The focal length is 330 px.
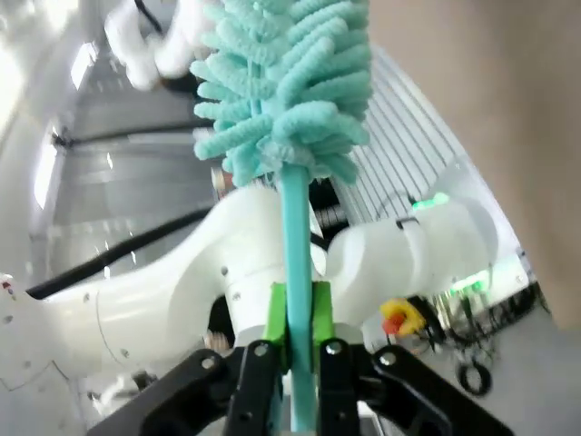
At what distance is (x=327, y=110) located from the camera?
10.1 cm

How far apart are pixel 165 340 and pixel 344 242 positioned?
0.241 m

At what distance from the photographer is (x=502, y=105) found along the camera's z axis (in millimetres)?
265

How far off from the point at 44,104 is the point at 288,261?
150.88 inches

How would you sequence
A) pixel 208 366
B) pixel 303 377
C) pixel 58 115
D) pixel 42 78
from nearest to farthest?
pixel 208 366 < pixel 303 377 < pixel 42 78 < pixel 58 115

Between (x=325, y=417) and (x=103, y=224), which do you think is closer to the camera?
(x=325, y=417)

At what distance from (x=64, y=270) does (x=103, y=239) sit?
1.601ft

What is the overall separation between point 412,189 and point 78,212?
3142mm

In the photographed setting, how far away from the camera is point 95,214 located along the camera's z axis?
109.93 inches

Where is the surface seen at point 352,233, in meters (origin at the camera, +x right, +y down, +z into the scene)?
(0.078, 0.010, 0.402)

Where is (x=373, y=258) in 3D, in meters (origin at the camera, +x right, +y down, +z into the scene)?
(0.098, 0.039, 0.377)

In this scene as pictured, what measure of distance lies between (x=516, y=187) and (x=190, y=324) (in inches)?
14.73

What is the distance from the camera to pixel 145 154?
3358 mm

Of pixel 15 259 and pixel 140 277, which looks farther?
pixel 15 259

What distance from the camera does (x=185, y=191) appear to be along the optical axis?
3.258 metres

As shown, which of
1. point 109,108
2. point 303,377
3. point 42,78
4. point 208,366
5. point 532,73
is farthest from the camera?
point 109,108

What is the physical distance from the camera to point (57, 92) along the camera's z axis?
2917 millimetres

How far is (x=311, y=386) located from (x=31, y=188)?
3277 mm

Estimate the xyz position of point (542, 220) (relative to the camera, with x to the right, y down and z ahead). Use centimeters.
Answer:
(23.8, -0.5, 24.4)

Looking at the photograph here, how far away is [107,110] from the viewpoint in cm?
347.5

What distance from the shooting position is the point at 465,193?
480 millimetres

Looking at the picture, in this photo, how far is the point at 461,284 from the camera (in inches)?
17.02

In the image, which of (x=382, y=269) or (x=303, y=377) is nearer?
(x=303, y=377)
